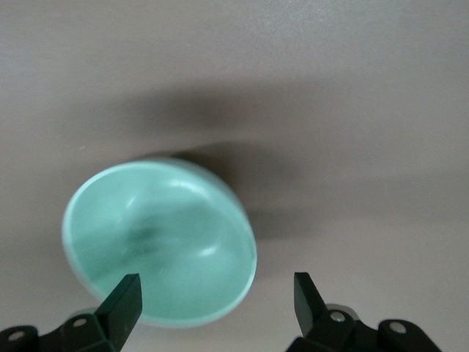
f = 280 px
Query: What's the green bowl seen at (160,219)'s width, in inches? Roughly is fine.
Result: around 5 inches
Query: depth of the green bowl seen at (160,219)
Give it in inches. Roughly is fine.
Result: around 9 inches
